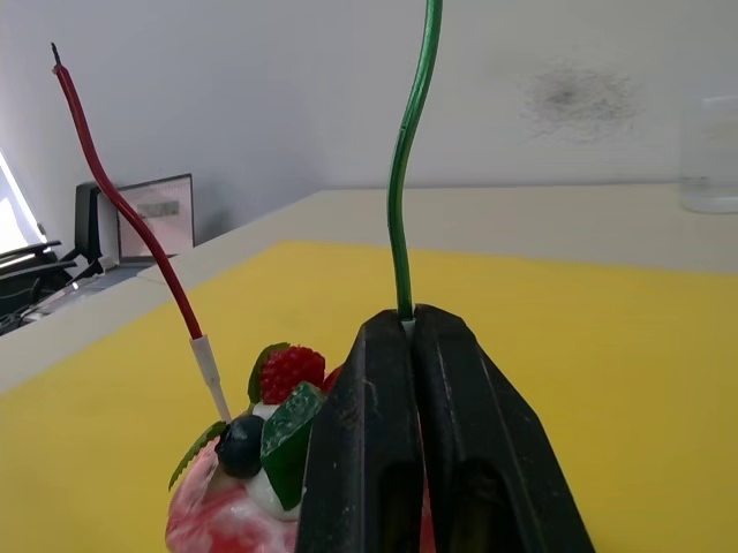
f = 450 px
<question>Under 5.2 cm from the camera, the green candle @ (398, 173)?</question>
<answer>Nope</answer>
